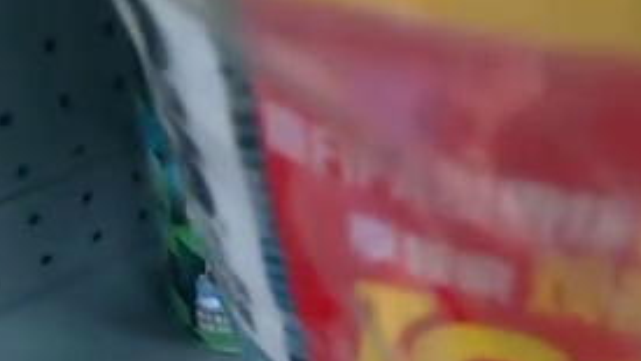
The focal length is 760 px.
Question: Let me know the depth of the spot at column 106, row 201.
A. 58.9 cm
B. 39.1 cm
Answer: B

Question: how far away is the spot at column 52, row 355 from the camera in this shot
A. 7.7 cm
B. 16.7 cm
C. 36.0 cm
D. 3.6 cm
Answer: C

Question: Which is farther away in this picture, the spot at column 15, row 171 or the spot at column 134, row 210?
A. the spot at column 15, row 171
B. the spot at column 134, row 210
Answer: B

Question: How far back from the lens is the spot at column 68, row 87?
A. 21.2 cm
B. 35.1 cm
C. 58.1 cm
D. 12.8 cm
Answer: B

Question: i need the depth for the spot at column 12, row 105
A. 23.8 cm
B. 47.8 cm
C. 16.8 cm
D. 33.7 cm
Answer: D

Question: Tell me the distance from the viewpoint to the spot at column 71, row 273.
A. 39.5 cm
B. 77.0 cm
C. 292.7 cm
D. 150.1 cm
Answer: A

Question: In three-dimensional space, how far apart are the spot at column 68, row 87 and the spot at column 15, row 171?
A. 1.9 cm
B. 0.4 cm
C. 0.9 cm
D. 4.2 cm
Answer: D

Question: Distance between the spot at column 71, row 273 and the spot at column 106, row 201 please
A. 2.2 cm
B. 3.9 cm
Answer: B

